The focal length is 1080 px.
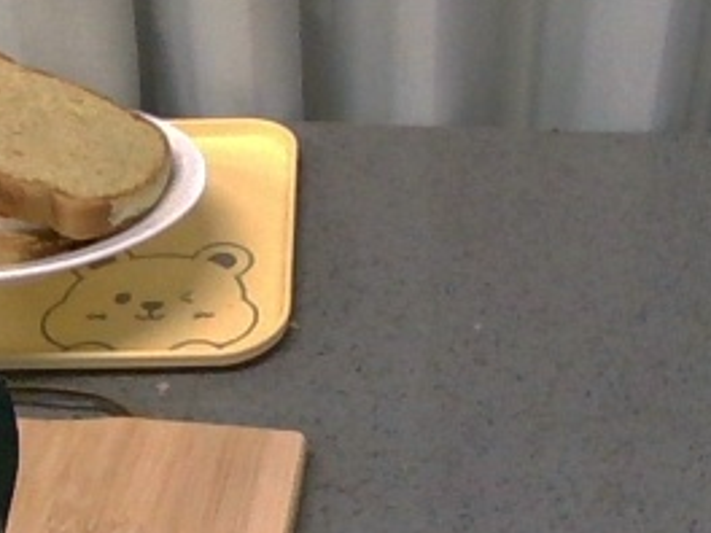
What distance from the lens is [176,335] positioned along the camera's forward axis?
0.532 metres

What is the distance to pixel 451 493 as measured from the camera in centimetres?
45.2

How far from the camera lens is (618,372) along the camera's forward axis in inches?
20.14

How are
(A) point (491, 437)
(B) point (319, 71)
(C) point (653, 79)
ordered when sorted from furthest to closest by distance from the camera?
1. (B) point (319, 71)
2. (C) point (653, 79)
3. (A) point (491, 437)

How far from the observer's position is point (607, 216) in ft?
2.048

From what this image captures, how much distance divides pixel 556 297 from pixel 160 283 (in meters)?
0.206

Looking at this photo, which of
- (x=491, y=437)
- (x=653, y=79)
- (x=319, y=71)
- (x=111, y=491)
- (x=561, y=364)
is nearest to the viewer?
(x=111, y=491)

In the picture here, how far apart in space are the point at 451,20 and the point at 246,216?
0.185 m

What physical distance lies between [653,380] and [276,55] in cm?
33.0

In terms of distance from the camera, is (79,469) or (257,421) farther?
(257,421)

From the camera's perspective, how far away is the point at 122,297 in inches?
21.94

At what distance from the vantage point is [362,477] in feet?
1.506

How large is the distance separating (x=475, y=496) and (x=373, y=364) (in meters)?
0.092

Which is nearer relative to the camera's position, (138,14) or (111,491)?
(111,491)

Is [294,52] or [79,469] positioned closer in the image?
[79,469]

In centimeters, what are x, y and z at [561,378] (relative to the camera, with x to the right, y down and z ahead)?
(9.6, 5.1, 50.8)

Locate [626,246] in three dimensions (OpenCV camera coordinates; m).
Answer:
(0.150, -0.012, 0.600)

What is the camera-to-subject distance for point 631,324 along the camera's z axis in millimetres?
542

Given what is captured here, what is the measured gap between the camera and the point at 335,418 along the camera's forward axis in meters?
0.489

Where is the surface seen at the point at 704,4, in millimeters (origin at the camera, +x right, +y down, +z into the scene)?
(223, -168, 675)

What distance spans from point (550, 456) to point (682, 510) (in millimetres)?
57

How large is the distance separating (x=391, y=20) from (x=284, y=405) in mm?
299

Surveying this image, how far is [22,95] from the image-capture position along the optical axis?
1.744 feet
